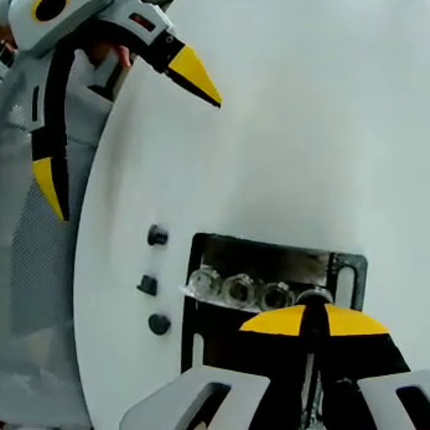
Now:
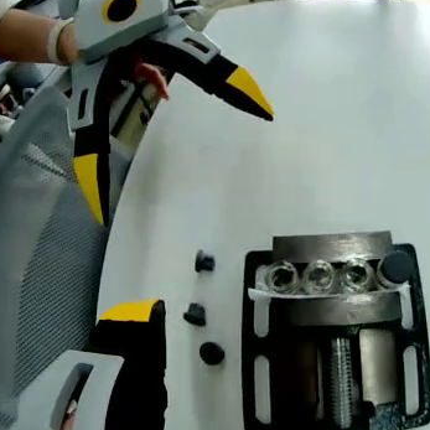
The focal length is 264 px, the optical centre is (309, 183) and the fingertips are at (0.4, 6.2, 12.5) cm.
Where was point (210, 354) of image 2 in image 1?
[156, 325]
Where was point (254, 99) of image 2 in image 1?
[198, 86]
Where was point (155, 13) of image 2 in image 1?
out of view
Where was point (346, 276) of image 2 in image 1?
[262, 296]
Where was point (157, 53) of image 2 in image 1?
[105, 32]
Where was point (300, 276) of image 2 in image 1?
[221, 286]
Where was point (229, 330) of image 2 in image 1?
[176, 304]
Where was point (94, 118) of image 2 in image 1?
[46, 119]
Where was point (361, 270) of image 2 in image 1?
[281, 294]
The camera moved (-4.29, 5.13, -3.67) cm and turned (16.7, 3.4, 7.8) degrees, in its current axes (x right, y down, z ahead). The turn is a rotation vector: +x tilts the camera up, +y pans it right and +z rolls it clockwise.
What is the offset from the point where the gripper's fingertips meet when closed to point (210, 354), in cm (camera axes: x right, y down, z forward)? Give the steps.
In image 1: (156, 325)
Lens distortion: too large to triangulate
Depth ≈ 15.3 cm
Right of the camera ≈ -7.2 cm
Down from the camera ≈ 12.5 cm
From the fingertips = (right, down, depth) - fingertips = (-7.2, 12.5, 15.3) - (0.4, 6.2, 12.5) = (-7.6, 6.3, 2.8) cm
Would the fingertips close on that exact spot? no
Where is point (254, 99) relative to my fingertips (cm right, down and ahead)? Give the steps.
In image 1: (198, 86)
Lens distortion: too large to triangulate
Depth ≈ 19.3 cm
Right of the camera ≈ -4.2 cm
Down from the camera ≈ -6.4 cm
From the fingertips = (right, down, depth) - fingertips = (-4.2, -6.4, 19.3) - (0.4, 6.2, 12.5) = (-4.6, -12.6, 6.8) cm
Would the fingertips close on that exact spot? no
